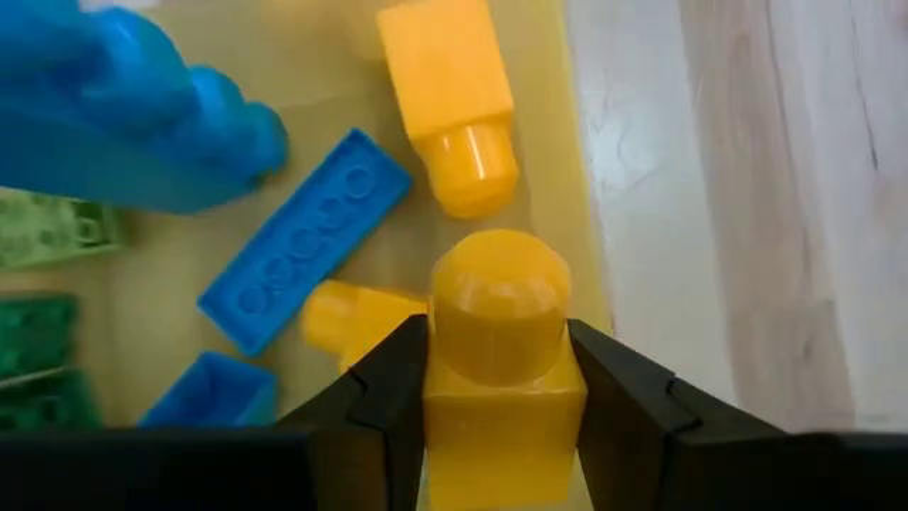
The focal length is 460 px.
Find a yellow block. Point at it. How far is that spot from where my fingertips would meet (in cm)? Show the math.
Where the fingertips would meet: pixel (500, 337), depth ≈ 10.9 cm
Yellow block: pixel (446, 64), depth ≈ 12.9 cm
Forward = object depth - fingertip depth = 12.9 - 10.9 = 2.0 cm
Right of the fingertips ≈ -1.3 cm
Down from the fingertips ≈ -7.3 cm
Distance = √(forward² + right² + down²) = √(2.0² + (-1.3)² + (-7.3)²) = 7.7 cm
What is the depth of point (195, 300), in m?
0.20
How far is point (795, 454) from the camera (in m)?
0.04
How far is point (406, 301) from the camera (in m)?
0.16
